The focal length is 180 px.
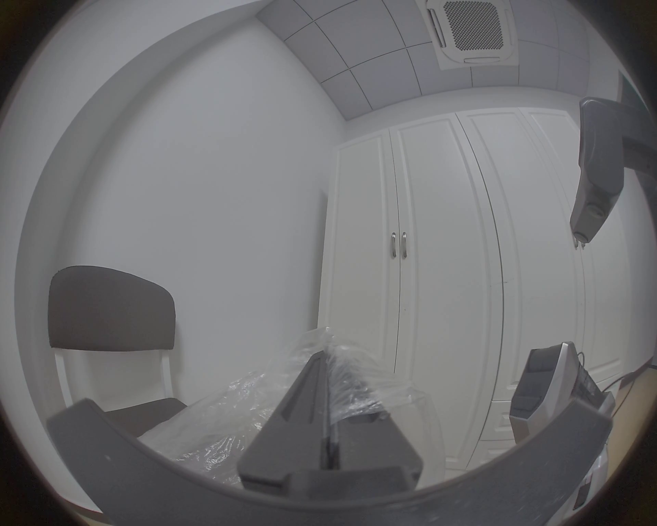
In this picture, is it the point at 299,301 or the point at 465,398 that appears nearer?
the point at 465,398

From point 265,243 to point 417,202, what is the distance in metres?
0.753

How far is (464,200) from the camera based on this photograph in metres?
0.589

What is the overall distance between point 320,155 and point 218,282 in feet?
4.077

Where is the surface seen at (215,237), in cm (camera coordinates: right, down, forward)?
(-46.5, -11.0, 65.9)

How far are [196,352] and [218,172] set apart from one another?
2.493 ft

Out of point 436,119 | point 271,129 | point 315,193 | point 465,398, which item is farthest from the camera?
point 315,193

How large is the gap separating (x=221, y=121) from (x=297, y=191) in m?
0.603

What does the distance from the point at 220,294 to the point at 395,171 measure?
98.2 centimetres

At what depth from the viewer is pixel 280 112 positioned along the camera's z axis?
95.5cm

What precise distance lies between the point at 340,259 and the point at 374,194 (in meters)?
0.367

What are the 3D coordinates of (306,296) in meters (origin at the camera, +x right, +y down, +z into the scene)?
(-0.138, 0.209, 1.119)

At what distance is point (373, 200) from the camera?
826 mm

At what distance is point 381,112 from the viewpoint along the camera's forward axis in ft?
4.939

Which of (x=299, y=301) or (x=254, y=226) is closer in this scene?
(x=254, y=226)

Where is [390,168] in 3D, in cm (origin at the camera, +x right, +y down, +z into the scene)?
(31.7, -48.1, 80.3)

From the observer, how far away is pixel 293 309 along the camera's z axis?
1.019 metres

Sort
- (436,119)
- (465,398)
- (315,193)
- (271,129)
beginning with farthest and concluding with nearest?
(315,193)
(271,129)
(436,119)
(465,398)

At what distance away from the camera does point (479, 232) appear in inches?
21.31

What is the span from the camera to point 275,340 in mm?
891

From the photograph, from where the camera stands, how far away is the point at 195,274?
582 mm

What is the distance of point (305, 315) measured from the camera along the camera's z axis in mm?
1106
